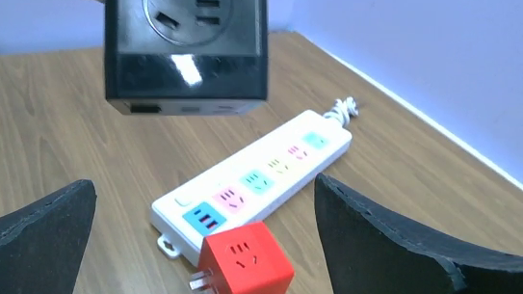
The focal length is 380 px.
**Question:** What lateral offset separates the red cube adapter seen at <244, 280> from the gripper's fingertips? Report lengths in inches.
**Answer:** right 1.1 in

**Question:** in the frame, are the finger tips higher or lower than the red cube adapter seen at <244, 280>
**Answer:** higher

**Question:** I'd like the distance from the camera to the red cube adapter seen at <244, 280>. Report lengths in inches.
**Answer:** 11.7 in

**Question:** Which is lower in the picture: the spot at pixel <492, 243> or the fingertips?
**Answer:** the spot at pixel <492, 243>

